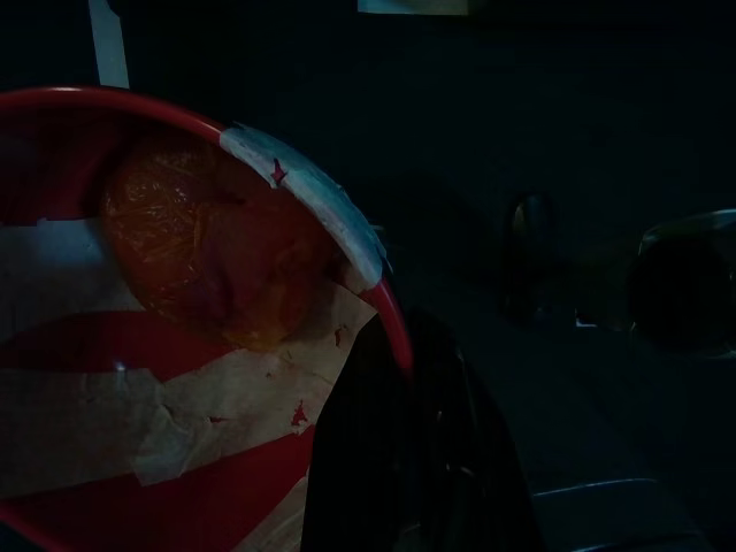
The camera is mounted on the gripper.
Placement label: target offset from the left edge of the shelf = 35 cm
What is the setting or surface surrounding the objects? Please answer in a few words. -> A dark, dimly lit surface
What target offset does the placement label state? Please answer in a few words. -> 35 cm
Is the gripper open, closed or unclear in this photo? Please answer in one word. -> Unclear
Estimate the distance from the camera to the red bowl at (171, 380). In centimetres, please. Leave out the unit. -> 14.1
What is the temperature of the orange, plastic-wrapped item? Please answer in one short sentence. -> The photo does not show its temperature, so I cannot tell.
